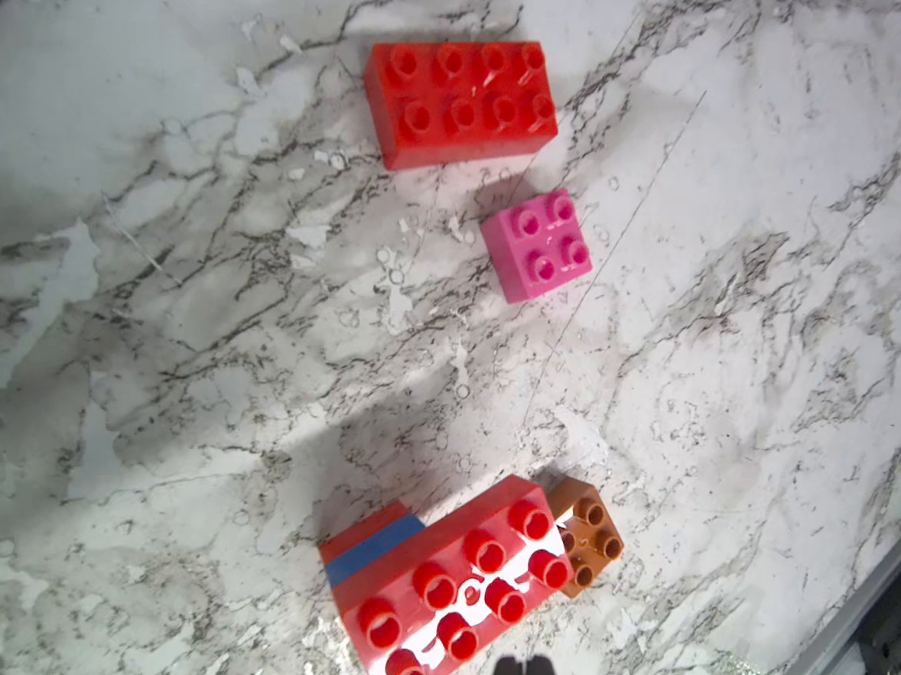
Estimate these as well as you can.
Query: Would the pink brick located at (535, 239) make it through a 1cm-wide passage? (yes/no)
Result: no
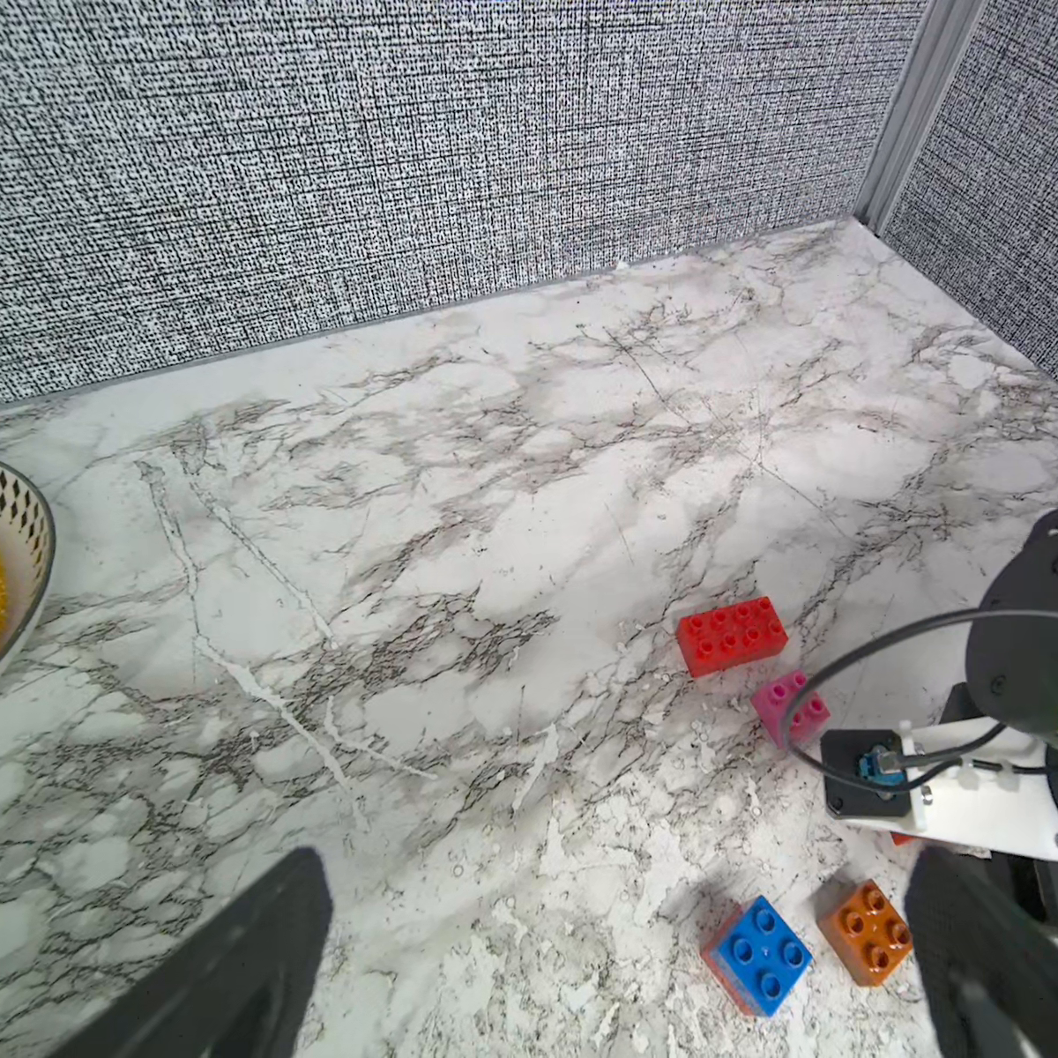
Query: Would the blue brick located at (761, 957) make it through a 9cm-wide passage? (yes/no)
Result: yes
